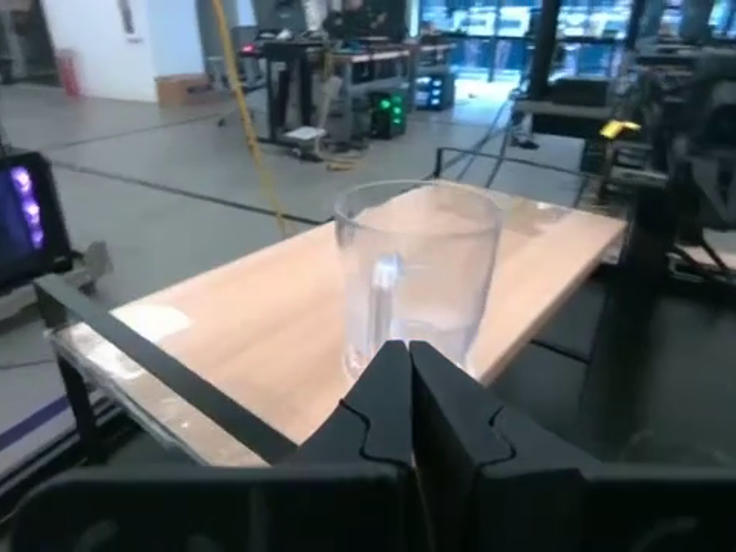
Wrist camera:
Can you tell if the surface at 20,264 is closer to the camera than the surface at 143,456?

No.

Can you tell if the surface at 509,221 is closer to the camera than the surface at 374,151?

Yes.

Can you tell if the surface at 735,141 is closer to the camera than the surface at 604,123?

Yes.

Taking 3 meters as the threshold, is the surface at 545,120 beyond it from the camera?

No.

